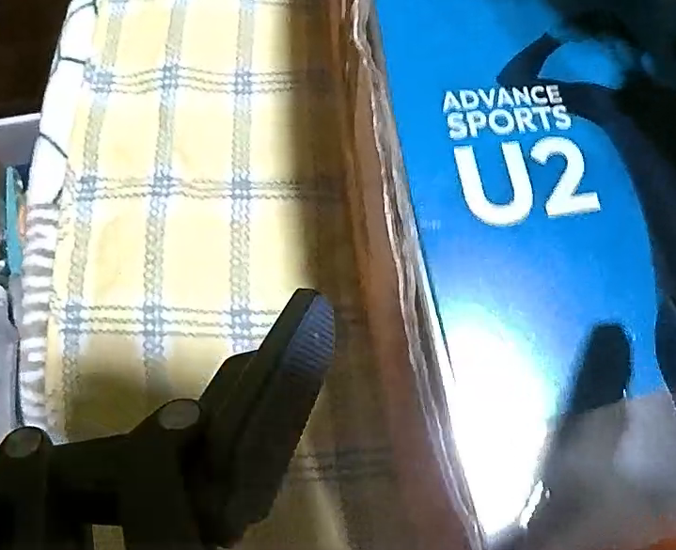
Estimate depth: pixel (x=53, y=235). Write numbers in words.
Seven inches.
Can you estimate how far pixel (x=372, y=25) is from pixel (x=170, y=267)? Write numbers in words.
Four inches.
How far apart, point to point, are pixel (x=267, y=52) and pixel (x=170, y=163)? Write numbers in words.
Two inches.
